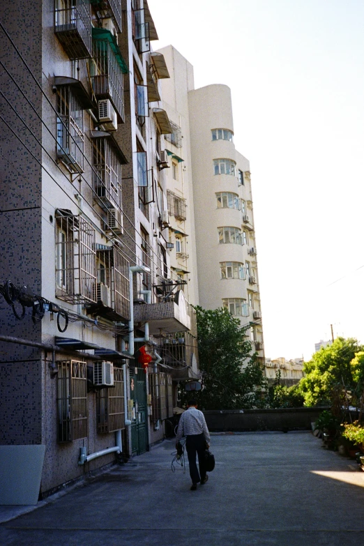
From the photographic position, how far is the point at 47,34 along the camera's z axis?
11.6 metres

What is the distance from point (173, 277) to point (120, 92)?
19.6 metres

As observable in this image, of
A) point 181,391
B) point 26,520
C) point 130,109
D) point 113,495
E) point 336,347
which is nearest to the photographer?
point 26,520

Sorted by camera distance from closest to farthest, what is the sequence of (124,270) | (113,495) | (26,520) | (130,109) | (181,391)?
(26,520)
(113,495)
(124,270)
(130,109)
(181,391)

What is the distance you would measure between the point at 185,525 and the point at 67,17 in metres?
10.6

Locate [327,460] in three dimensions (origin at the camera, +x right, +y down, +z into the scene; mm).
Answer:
(3526, 4549, 14078)

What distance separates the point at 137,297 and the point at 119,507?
32.0ft

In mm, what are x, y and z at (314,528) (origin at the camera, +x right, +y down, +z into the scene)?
(1636, 3151, 7148)

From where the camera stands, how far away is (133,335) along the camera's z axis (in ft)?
55.1

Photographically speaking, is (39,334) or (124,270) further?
(124,270)

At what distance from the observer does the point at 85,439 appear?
12398mm

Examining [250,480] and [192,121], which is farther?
[192,121]

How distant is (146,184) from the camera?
20.1 m

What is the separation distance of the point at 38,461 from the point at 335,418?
34.1 feet

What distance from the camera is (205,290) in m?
41.4

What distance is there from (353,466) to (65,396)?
6.60 meters

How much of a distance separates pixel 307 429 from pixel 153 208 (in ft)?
39.2

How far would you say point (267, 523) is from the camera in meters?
7.50

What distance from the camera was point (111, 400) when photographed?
1395 centimetres

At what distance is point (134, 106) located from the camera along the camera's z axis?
20.3 m

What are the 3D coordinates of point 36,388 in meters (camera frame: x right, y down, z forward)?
(-2.52, 2.00, 10.07)

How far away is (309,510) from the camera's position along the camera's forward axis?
825 cm

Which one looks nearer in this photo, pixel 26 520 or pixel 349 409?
pixel 26 520
